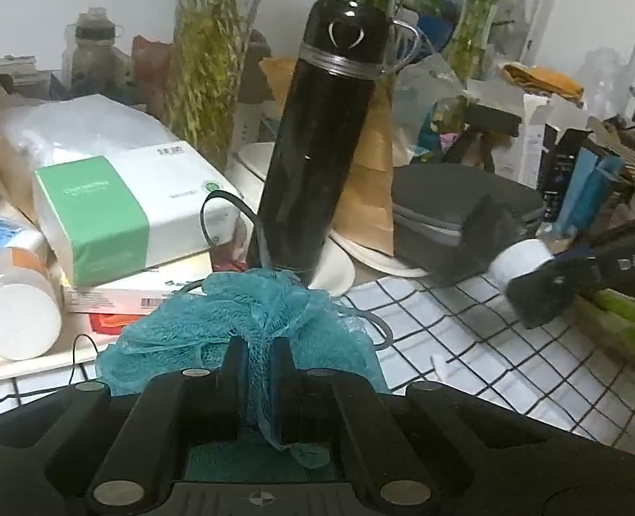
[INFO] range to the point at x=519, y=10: 120.3 centimetres
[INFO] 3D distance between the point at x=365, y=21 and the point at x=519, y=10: 119.5 centimetres
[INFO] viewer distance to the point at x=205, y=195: 33.5 centimetres
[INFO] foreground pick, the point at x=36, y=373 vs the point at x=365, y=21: The point at x=36, y=373
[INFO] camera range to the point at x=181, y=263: 34.8 centimetres
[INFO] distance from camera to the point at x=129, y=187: 31.6 centimetres
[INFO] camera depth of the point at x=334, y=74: 32.8 centimetres
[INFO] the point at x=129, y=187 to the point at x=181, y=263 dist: 6.9 centimetres
